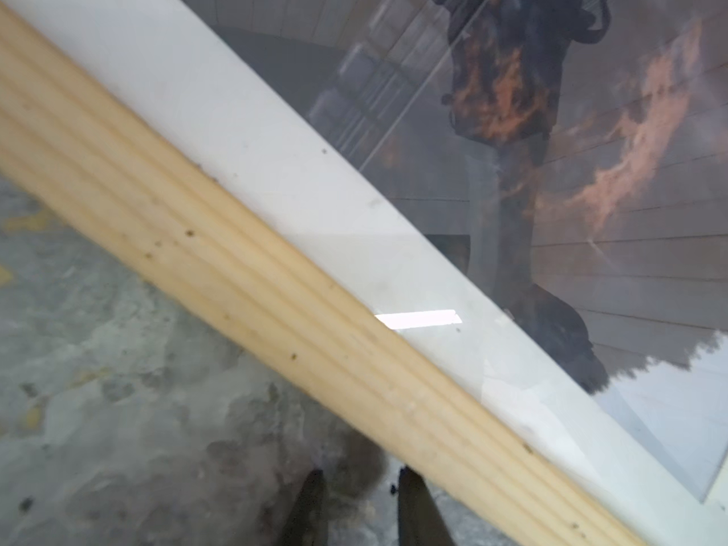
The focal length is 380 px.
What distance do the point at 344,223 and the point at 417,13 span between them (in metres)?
0.049

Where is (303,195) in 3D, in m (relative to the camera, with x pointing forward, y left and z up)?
(0.088, 0.014, 0.017)

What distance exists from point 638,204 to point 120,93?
0.439 feet

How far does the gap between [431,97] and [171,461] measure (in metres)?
0.101

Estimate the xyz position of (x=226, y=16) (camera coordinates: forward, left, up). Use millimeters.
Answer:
(79, 29, 50)

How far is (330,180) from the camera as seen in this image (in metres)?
0.089

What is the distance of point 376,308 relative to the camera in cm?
9.6

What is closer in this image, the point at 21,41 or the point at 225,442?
the point at 21,41

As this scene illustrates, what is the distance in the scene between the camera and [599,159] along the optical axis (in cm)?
10.7

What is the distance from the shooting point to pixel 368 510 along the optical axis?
104 mm

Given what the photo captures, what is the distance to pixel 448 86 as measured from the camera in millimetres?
94

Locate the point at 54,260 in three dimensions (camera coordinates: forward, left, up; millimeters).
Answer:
(78, 64, 2)

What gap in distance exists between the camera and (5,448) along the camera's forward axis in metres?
0.078

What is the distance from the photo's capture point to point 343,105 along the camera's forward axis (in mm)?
87

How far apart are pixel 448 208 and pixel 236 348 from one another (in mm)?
61

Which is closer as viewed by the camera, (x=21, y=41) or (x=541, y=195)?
(x=21, y=41)

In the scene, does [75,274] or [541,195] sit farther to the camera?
[541,195]

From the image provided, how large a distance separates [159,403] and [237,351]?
0.064 ft

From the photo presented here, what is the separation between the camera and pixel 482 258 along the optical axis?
10.1 centimetres

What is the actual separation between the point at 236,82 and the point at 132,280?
0.149ft

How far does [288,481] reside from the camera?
0.316 feet
